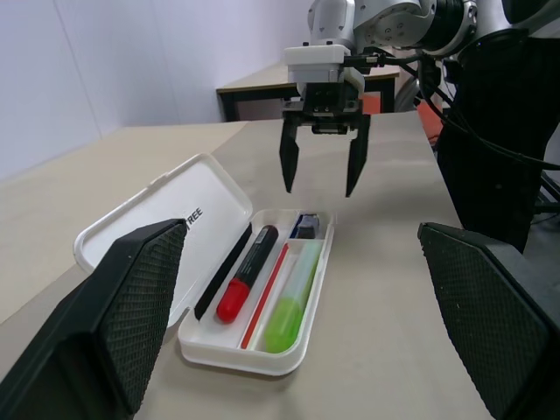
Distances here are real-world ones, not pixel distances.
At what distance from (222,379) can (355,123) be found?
23.6 cm

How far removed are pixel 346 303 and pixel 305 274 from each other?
41 millimetres

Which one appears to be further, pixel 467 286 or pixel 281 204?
pixel 281 204

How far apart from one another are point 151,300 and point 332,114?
10.50 inches

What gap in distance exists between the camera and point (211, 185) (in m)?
0.328

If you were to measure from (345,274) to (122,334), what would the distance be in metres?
0.251

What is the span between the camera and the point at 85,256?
20.1 centimetres

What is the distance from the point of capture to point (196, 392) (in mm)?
211

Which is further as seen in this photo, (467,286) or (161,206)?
(161,206)

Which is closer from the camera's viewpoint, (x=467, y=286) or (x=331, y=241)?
(x=467, y=286)

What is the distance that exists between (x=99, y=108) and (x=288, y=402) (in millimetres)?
938

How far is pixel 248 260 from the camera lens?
304mm

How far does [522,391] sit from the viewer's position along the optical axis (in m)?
0.061

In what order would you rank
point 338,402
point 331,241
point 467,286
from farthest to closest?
point 331,241 > point 338,402 > point 467,286

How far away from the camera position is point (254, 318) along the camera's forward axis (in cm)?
25.6

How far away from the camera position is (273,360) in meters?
0.210

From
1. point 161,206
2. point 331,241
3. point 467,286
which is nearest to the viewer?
point 467,286

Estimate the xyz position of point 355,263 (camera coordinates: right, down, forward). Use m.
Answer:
(0.069, 0.048, 0.309)

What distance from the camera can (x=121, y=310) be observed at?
0.063 meters

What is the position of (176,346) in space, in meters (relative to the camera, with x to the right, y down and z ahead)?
(-0.072, 0.096, 0.244)

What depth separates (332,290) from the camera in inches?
11.12

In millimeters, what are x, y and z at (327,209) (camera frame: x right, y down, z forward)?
(57, -1, 402)
